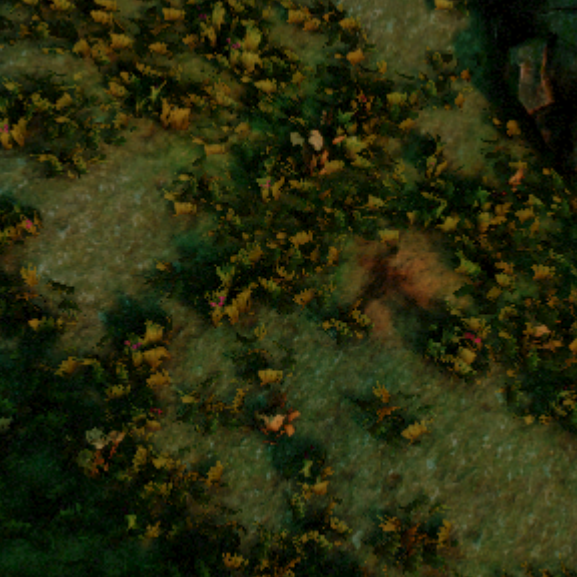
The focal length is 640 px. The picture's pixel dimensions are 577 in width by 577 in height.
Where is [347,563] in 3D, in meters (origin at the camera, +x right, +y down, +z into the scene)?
(0.66, 2.99, 6.67)

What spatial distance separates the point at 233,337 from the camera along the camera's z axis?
7.57 m

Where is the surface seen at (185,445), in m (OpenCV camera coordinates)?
(-1.09, 1.77, 7.20)

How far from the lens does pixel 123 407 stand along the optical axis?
731 centimetres

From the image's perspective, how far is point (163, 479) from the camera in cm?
712

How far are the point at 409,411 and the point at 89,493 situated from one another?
11.6 ft

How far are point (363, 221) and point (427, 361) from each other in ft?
6.31

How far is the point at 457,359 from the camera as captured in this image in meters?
7.00

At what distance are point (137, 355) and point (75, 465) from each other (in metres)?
1.31

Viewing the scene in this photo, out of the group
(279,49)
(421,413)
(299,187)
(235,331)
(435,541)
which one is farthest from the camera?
(279,49)

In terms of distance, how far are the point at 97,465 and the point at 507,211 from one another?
5.78 meters

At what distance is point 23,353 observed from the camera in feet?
24.1

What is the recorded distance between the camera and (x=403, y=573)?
6.46 metres

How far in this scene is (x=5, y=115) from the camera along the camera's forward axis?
8.05 metres

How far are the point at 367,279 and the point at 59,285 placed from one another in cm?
346

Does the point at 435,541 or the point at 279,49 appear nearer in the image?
the point at 435,541

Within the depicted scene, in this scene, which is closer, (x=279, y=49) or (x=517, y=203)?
(x=517, y=203)

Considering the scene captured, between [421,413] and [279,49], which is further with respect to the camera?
[279,49]

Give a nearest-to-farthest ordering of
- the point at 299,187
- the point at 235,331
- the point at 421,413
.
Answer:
the point at 421,413 < the point at 235,331 < the point at 299,187

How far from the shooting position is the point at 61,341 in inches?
295

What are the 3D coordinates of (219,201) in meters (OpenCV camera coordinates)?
(-0.79, -1.04, 8.25)

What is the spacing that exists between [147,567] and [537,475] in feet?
14.2

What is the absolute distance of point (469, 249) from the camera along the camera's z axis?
7.75 meters
